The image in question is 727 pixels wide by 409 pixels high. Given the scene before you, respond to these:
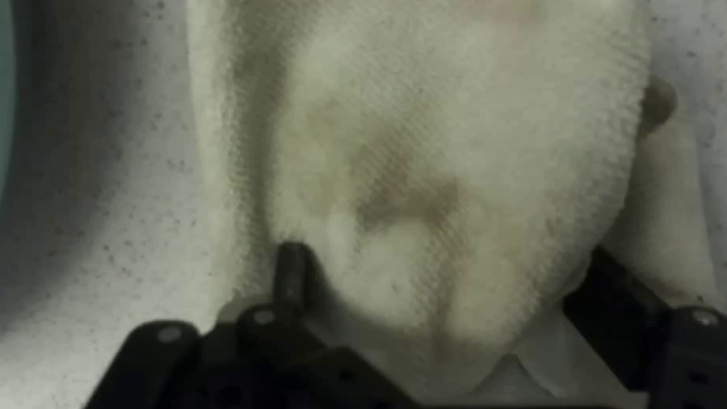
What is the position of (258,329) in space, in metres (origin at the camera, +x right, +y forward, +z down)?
(-0.021, 0.114, 0.025)

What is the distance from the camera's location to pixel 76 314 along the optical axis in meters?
0.184

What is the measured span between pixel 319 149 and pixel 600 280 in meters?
0.077

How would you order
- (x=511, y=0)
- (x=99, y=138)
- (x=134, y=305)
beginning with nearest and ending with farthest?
(x=511, y=0) < (x=99, y=138) < (x=134, y=305)

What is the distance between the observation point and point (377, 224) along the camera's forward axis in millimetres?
140

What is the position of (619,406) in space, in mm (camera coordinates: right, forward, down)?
(62, 146, 49)

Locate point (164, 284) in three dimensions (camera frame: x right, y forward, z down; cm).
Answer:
(-6.3, 17.8, 2.5)

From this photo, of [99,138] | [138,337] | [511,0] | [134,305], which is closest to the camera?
[138,337]

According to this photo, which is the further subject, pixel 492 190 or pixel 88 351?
pixel 88 351

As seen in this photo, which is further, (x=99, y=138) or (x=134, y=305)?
(x=134, y=305)

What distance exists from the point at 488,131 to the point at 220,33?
67 millimetres

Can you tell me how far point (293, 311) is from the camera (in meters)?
0.125

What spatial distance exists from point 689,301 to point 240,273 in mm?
108

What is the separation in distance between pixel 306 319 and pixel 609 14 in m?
0.098

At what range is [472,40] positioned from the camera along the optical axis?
135 mm

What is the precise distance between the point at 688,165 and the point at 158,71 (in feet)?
0.444

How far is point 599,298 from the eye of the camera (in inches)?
5.79

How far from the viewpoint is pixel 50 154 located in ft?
0.533

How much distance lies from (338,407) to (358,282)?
53 millimetres

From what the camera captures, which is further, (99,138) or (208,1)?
(99,138)

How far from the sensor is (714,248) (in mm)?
163

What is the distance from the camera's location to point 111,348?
0.618 ft

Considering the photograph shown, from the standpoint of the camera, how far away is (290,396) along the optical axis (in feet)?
0.317
